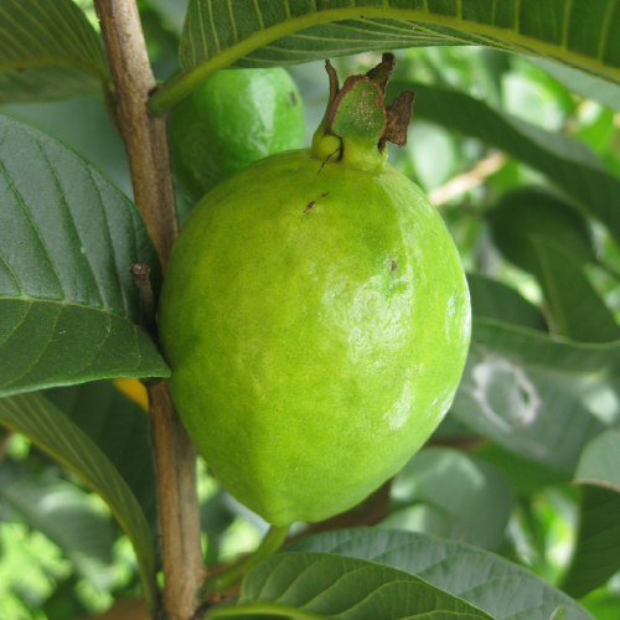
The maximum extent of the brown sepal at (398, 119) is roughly 1.2 cm.
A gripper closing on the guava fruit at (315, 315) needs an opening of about 5.4 cm.
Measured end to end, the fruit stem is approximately 2.3 cm.
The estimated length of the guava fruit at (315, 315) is 8.5 cm.
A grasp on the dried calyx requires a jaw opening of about 1.7 cm.
